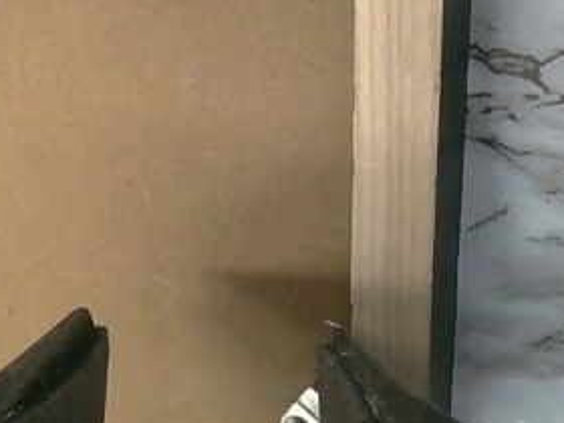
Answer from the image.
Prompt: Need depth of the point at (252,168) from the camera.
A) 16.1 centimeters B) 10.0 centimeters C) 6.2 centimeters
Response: A

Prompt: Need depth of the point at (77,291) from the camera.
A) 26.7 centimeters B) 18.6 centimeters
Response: B

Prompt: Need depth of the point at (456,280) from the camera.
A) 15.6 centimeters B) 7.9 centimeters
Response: A

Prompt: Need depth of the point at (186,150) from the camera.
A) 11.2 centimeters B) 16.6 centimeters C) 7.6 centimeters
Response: B

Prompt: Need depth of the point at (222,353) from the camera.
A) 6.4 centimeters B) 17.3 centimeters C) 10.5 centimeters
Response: B

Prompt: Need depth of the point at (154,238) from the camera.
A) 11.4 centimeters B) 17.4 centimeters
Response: B

